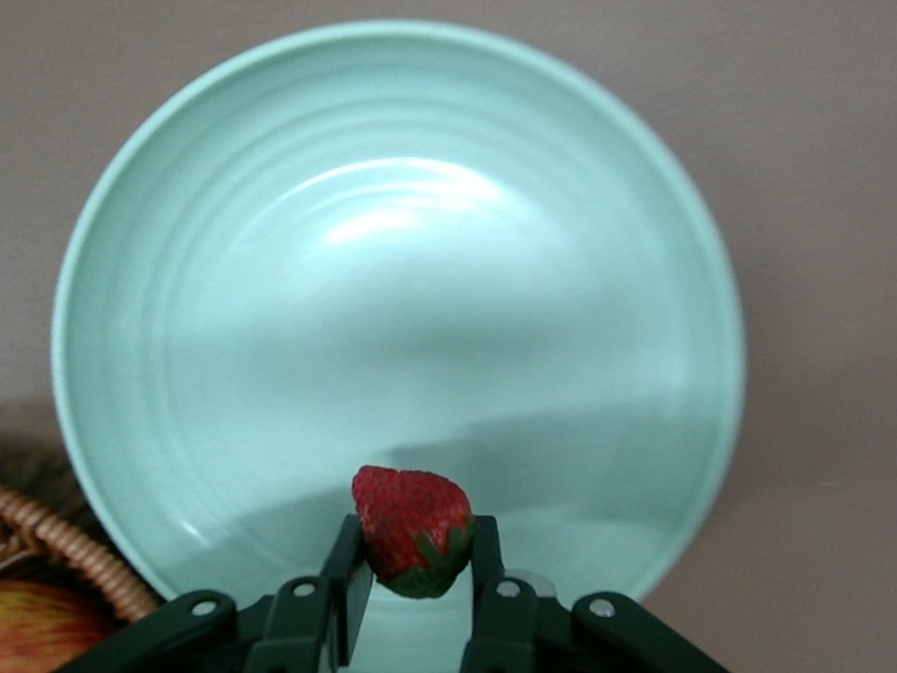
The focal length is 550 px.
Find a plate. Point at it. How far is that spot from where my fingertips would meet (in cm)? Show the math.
Where the fingertips would meet: pixel (418, 548), depth ≈ 16.4 cm
Plate: pixel (397, 244), depth ≈ 17.1 cm
Ahead = object depth − fingertip depth = 17.1 − 16.4 = 0.7 cm
Right of the fingertips ≈ -0.7 cm
Down from the fingertips ≈ -9.3 cm
Straight-line distance = √(ahead² + right² + down²) = √(0.7² + (-0.7)² + (-9.3)²) = 9.4 cm
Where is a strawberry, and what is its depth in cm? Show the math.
Location: (415, 518)
Edges: (404, 595), (416, 471)
Apparent span = √((416 − 404)² + (595 − 471)²) = 125 px
Actual span ≈ 3.1 cm
Depth = focal length × actual span / apparent span = 550 × 3.1 / 125 = 13.6 cm
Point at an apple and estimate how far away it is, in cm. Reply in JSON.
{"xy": [51, 624], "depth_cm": 16.0}
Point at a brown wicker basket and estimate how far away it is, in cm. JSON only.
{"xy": [30, 557], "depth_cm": 17.7}
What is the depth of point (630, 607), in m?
0.110
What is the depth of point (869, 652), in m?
0.200
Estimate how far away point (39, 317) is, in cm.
18.2
